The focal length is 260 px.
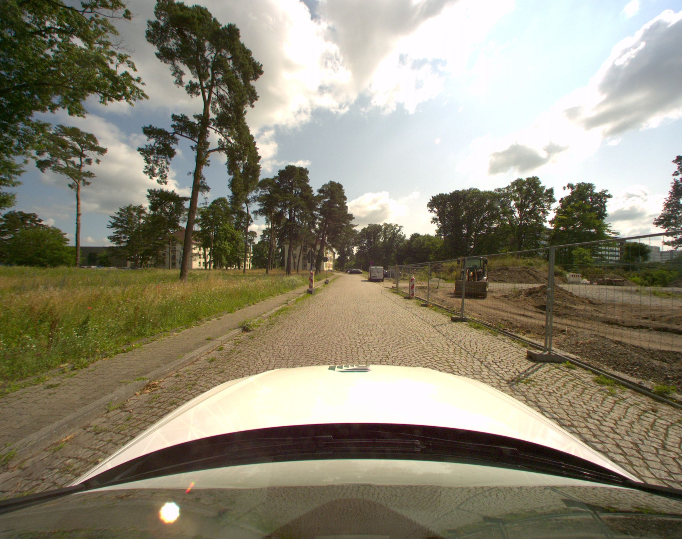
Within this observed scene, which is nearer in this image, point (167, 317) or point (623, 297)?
point (167, 317)

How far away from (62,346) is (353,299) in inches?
396

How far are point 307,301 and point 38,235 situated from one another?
83033mm

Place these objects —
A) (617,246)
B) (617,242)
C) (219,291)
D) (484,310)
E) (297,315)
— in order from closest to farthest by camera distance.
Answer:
(297,315) < (219,291) < (484,310) < (617,242) < (617,246)

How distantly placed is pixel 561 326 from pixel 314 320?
25.6 feet

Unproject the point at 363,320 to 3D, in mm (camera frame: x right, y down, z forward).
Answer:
(537, 1551, 7668)

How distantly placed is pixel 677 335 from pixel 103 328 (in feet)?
47.8

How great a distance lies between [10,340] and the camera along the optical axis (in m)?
3.83

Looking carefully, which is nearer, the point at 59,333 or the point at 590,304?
the point at 59,333

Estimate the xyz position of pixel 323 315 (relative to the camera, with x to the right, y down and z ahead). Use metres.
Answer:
(-0.74, 1.56, 8.52)

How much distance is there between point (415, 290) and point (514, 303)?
264 inches

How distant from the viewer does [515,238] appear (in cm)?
6558

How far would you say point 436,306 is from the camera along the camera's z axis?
10.5 meters

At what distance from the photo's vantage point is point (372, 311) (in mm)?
9158

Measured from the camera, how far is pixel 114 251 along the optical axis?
244 feet

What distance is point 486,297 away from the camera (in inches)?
586

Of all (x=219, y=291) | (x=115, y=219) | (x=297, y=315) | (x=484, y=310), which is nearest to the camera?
(x=297, y=315)

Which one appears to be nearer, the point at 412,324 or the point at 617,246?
the point at 412,324

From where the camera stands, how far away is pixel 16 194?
18685 millimetres

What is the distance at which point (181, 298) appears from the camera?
7530 mm

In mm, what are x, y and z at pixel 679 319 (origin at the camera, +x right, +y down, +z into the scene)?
(12612, 1907, 9645)

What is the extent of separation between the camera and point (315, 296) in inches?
592

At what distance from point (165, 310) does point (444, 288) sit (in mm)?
18497
